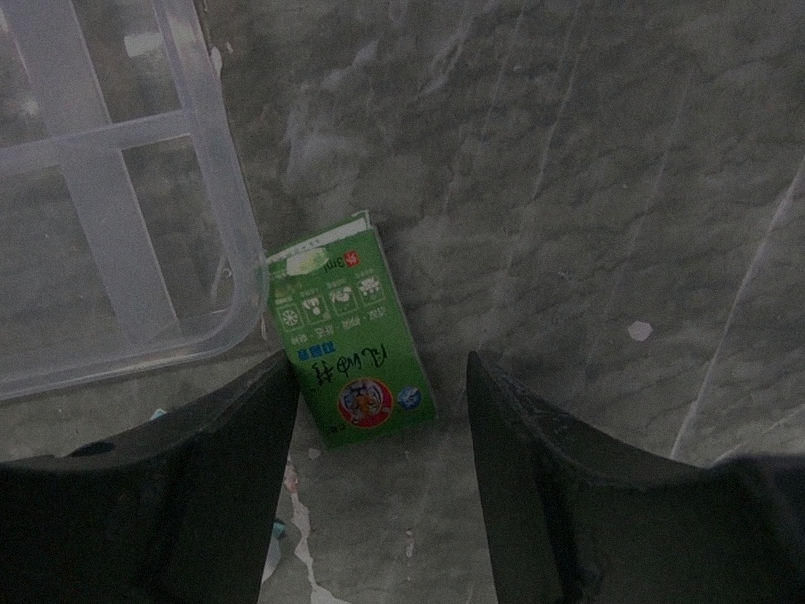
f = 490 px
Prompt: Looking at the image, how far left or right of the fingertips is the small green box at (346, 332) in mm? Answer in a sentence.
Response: Laterally, the small green box at (346, 332) lies away from the gripper tips by 16 mm left.

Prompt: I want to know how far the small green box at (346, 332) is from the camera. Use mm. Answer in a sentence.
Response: The estimated depth of the small green box at (346, 332) from the camera is 132 mm.

